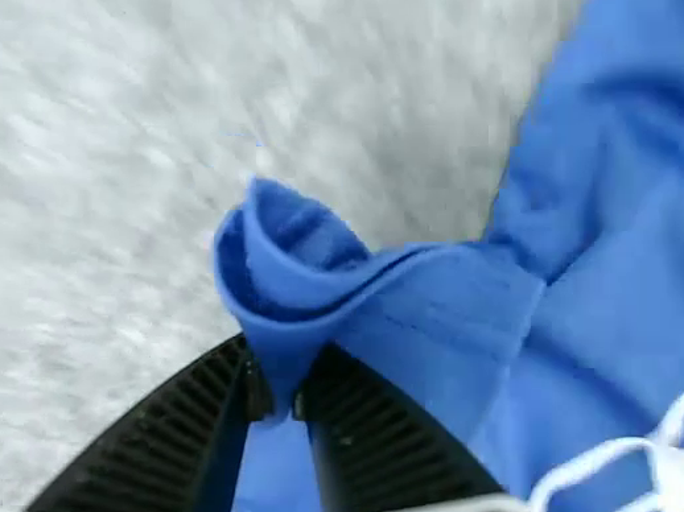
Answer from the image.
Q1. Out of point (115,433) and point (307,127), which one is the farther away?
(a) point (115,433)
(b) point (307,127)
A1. b

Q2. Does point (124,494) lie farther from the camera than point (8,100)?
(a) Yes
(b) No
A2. b

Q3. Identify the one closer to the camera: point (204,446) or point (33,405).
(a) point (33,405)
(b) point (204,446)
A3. b

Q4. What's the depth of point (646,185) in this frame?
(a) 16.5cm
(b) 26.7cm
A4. a

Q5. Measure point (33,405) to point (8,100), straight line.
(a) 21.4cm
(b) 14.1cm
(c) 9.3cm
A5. c

